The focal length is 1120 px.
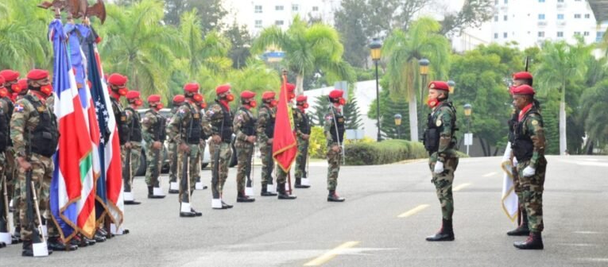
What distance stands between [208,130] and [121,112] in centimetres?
151

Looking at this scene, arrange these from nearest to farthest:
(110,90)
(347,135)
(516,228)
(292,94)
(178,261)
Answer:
(178,261) → (516,228) → (110,90) → (292,94) → (347,135)

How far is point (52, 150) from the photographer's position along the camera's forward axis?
12.9 metres

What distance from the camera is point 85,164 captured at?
44.6ft

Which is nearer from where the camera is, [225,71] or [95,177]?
[95,177]

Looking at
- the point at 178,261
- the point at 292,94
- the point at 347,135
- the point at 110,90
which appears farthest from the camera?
the point at 347,135

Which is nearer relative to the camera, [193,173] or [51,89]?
[51,89]

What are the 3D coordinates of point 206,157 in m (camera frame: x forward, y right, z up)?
(31.14, -2.71, -0.67)

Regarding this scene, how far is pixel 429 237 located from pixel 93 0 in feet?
193

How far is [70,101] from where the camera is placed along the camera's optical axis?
44.3ft

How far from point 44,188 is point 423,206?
779 centimetres

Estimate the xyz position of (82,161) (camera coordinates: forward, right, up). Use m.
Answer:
(13.55, -2.67, -0.34)

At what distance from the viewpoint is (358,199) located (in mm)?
20876

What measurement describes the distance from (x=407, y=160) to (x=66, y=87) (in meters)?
34.4

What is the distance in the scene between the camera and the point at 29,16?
44.6 metres

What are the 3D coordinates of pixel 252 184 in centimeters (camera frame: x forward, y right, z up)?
(2273, -104, -104)

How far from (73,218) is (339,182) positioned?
1375cm

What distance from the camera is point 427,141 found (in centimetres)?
1367

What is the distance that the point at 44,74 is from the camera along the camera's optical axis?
13014 millimetres

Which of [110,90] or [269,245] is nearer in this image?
[269,245]

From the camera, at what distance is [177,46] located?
169 ft

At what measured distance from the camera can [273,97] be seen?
70.9 ft

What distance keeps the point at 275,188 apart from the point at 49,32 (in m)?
10.8
